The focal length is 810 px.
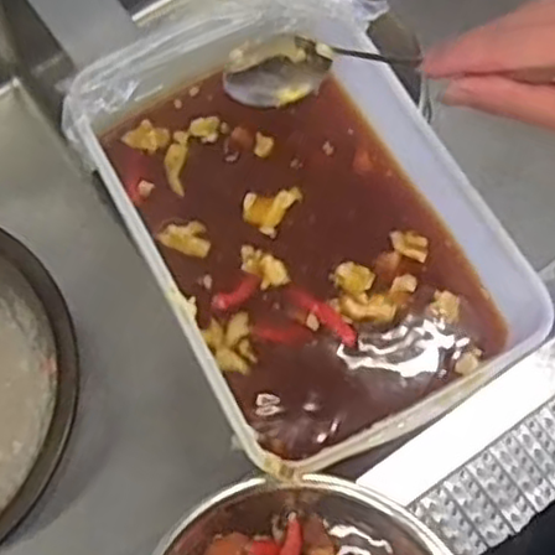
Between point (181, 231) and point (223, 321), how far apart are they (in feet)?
0.233

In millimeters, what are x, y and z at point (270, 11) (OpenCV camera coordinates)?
(-5, -175, 535)

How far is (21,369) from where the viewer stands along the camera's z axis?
2.555 ft

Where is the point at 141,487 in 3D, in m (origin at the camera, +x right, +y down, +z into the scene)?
(-0.126, 0.195, 0.752)

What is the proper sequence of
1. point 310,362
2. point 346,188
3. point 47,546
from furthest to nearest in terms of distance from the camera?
point 47,546 > point 346,188 > point 310,362

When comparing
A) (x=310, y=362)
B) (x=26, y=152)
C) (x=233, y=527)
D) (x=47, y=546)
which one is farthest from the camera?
(x=26, y=152)

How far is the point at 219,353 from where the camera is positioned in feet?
1.695

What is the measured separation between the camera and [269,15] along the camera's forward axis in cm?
53.7

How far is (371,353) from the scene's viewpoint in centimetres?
51.6

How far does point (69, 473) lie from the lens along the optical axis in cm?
76.1

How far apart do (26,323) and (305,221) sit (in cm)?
36.1

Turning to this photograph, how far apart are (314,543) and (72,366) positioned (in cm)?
32.4

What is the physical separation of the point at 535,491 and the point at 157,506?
0.823m

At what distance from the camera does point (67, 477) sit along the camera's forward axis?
758mm

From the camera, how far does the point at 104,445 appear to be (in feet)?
2.527

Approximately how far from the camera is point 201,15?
1.742 feet

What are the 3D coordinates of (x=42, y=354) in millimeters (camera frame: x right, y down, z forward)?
(-229, 76, 777)

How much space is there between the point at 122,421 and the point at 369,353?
34.5cm

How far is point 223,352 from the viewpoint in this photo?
517 millimetres

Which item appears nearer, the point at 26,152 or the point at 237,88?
the point at 237,88

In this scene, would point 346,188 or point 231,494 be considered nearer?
point 231,494

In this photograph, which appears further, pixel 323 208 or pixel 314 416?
pixel 323 208

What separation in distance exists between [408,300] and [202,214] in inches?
5.82
